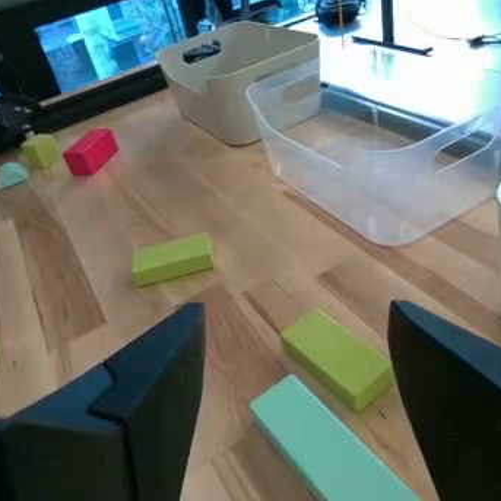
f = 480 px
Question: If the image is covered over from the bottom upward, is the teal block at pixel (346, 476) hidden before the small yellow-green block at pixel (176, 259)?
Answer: Yes.

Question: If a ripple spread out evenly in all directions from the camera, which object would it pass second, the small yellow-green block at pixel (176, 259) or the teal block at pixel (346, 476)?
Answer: The small yellow-green block.

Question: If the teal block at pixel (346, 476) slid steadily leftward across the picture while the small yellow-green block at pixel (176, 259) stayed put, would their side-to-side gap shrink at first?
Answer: Yes.

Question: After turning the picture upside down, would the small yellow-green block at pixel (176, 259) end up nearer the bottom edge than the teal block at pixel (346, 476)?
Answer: Yes.

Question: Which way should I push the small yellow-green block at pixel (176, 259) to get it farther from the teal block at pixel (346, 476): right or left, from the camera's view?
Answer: Left.

